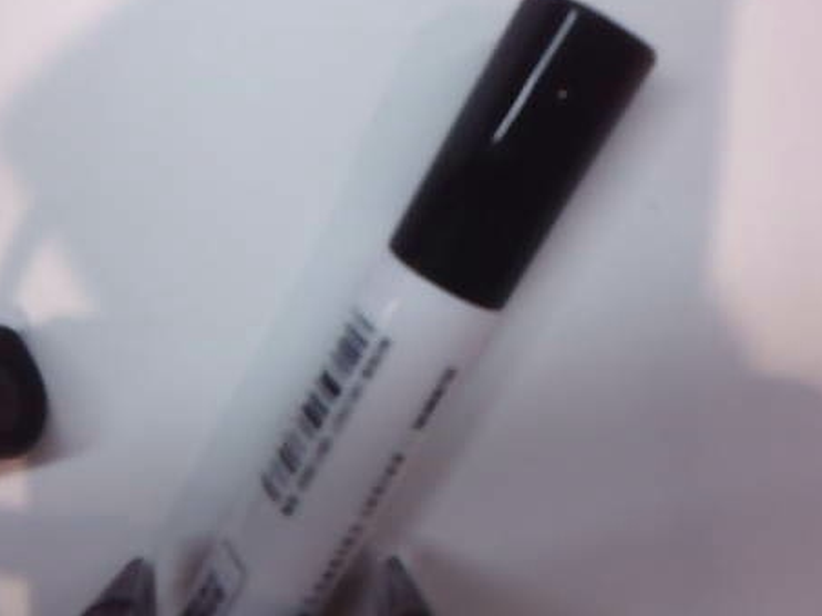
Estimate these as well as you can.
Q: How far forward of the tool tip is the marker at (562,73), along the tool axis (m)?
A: That'd be 0.014 m.
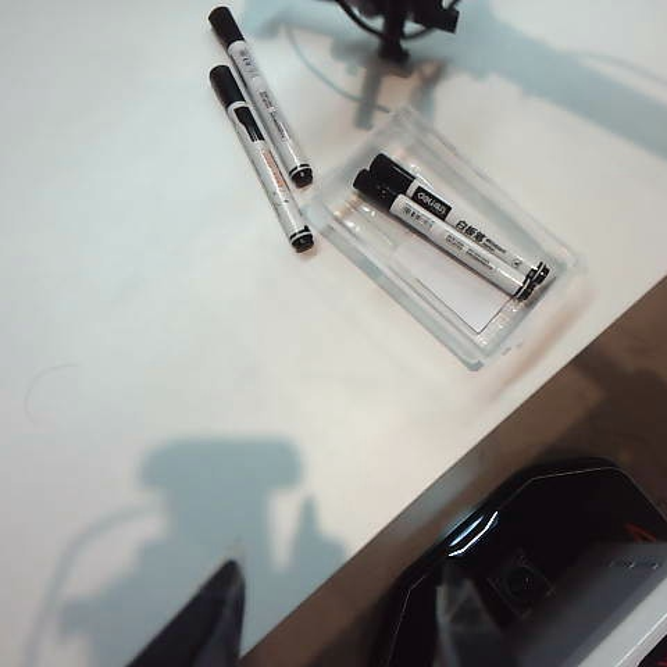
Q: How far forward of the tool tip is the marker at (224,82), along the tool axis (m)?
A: That'd be 0.407 m.
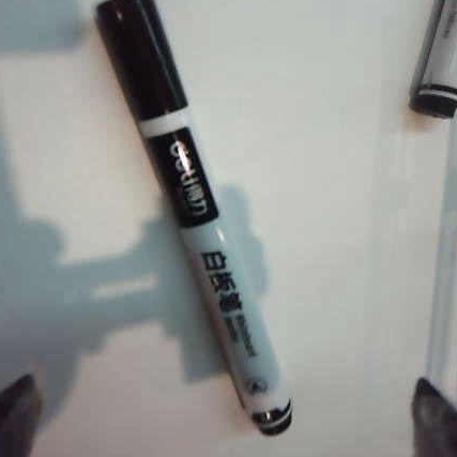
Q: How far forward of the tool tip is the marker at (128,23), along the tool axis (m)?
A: That'd be 0.070 m.
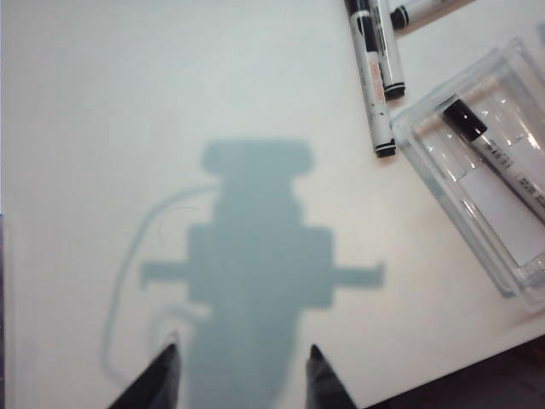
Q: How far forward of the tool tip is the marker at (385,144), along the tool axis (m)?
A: That'd be 0.221 m.
